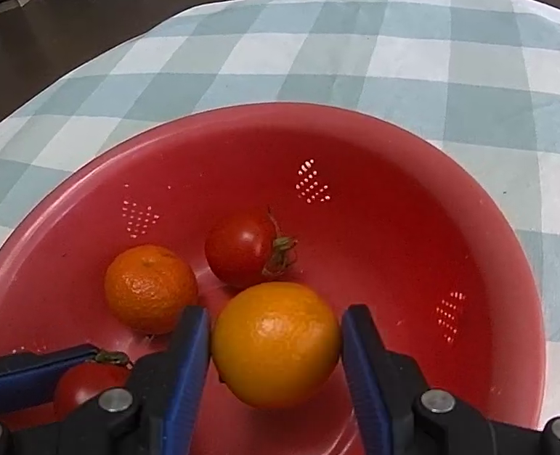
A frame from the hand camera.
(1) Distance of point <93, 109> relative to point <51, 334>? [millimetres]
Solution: My estimate is 206 millimetres.
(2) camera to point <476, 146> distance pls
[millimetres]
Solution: Estimated at 217 millimetres.
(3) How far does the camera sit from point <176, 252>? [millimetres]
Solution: About 202 millimetres from the camera.
